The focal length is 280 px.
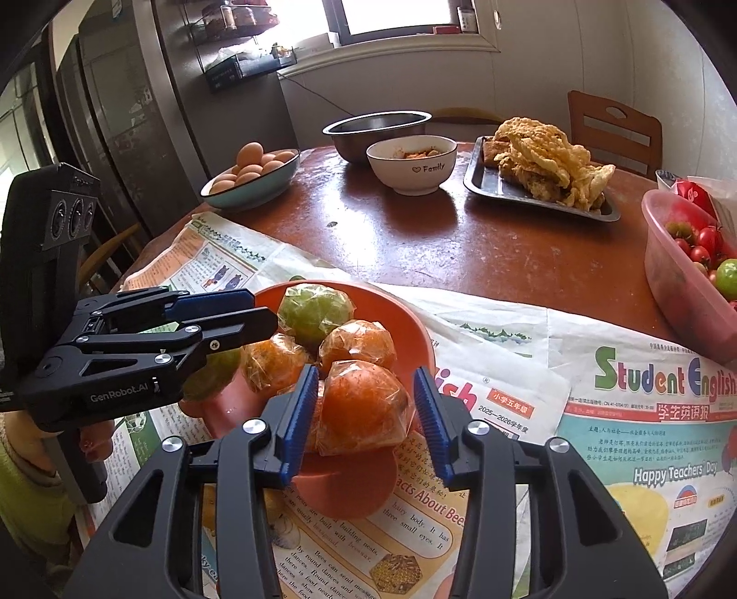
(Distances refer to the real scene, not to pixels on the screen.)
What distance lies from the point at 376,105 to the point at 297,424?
1.225m

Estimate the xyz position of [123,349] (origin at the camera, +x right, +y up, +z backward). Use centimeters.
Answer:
(-10.6, -2.0, -8.9)

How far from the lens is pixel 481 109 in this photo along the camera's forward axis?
2.777 ft

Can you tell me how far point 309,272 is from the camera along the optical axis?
247 millimetres

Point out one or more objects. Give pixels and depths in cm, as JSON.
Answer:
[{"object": "wrapped orange", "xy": [364, 408], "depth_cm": 10.1}, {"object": "orange bowl", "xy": [406, 318], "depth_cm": 17.0}]

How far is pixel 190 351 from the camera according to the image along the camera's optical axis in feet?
0.343

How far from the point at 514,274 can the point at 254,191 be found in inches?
14.33

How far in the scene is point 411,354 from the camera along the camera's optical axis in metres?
0.161

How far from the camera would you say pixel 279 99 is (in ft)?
3.071

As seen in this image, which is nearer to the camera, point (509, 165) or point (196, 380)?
point (196, 380)

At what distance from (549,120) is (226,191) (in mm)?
1163

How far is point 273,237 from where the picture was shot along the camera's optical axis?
0.327m

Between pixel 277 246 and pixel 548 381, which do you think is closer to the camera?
pixel 548 381

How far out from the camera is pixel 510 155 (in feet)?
0.962

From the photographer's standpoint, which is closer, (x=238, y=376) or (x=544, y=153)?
(x=238, y=376)

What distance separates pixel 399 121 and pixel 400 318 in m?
0.464

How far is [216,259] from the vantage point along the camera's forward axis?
1.035 ft

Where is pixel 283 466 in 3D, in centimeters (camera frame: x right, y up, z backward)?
(-2.3, -4.5, -6.8)
